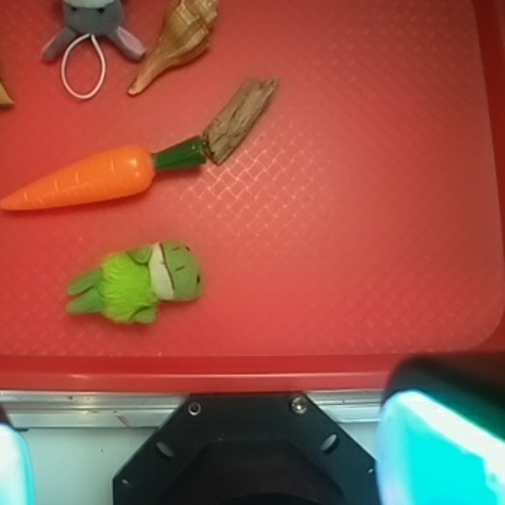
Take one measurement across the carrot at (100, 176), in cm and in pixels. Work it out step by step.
Actual size ≈ 2.7 cm
Opposite edges: (95, 154), (106, 199)
Size in pixels = sqrt((106 - 95)^2 + (199 - 154)^2) = 46 px
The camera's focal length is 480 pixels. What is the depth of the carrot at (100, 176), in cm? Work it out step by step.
Distance from the camera = focal length * actual size / size in pixels = 480 * 2.7 / 46 = 28.2 cm
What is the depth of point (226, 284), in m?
0.294
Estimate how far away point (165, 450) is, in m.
0.261
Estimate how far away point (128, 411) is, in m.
0.286
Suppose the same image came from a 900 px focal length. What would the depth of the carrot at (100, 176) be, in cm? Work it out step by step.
Distance from the camera = focal length * actual size / size in pixels = 900 * 2.7 / 46 = 52.8 cm
